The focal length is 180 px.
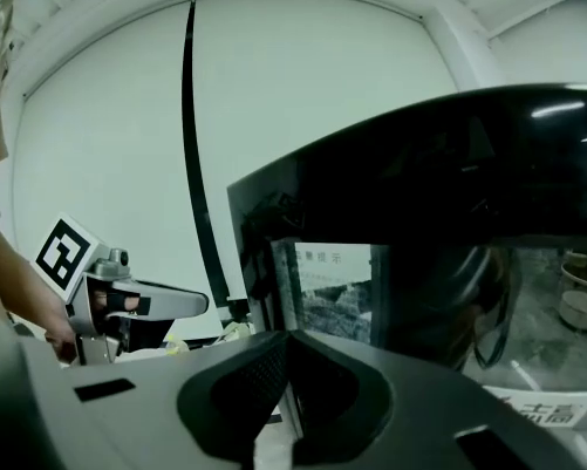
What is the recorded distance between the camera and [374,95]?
0.751 m

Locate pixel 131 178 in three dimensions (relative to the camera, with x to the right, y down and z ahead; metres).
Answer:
(-0.720, -0.261, 0.612)

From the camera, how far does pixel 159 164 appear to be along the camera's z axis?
630 millimetres

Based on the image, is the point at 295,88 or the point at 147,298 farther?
the point at 295,88

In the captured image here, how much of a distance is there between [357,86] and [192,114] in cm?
82.1

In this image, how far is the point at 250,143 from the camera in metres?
0.725

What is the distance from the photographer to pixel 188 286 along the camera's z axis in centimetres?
70.0

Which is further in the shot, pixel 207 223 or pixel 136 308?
pixel 207 223

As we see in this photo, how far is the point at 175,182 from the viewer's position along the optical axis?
64.9 centimetres

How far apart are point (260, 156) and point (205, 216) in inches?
14.16

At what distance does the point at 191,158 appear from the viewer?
26.72 inches

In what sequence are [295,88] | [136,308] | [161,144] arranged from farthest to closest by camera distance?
[295,88] → [161,144] → [136,308]

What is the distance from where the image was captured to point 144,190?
629 millimetres

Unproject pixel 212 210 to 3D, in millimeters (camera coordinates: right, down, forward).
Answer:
(-360, -112, 748)

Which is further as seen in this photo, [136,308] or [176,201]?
[176,201]

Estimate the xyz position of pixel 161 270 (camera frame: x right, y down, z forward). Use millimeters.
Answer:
(-593, 152, 673)

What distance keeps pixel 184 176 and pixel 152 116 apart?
35.6 cm

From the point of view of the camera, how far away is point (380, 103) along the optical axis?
759 mm

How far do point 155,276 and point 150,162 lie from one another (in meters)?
0.507

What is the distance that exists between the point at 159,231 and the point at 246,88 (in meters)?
0.759

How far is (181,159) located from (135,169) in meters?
0.235

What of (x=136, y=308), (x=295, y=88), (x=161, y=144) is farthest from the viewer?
(x=295, y=88)

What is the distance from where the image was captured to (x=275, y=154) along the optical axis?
0.742 m
